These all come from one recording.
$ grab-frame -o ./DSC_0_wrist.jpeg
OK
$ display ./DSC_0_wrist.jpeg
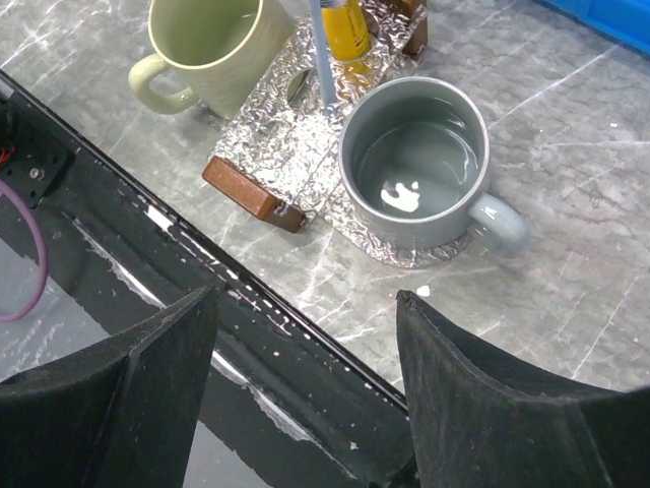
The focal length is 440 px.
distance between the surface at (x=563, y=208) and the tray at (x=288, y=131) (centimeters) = 20.6
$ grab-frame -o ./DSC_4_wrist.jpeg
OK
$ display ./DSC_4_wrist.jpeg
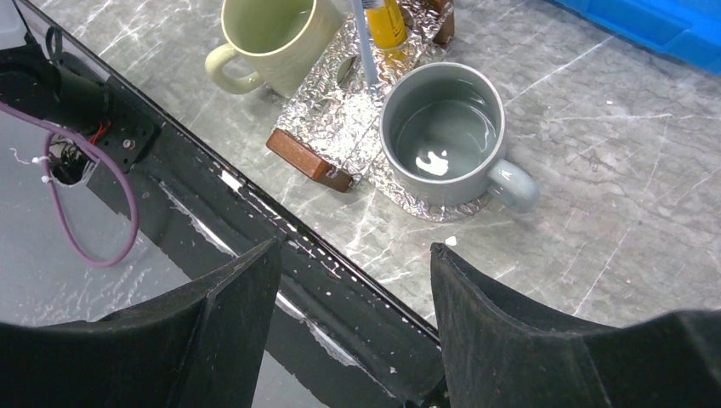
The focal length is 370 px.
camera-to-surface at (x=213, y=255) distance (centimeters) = 39.6
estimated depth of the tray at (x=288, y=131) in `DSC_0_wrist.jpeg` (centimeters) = 30.8
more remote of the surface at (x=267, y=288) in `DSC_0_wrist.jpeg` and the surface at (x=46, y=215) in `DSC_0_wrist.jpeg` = surface at (x=46, y=215) in `DSC_0_wrist.jpeg`
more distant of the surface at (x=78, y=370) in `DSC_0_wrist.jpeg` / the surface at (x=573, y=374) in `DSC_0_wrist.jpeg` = surface at (x=573, y=374) in `DSC_0_wrist.jpeg`
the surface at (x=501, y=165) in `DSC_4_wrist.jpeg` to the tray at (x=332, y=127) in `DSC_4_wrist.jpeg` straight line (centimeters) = 13.8
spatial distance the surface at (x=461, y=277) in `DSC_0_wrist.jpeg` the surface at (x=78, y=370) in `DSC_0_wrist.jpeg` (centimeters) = 29.4
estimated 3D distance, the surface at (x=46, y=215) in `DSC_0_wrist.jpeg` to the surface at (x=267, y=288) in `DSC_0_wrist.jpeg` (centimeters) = 24.4
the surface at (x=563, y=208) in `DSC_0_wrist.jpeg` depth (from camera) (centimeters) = 32.0
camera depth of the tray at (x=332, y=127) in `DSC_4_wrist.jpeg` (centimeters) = 30.9
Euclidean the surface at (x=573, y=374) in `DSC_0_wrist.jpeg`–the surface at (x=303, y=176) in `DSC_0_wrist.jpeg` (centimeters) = 23.3
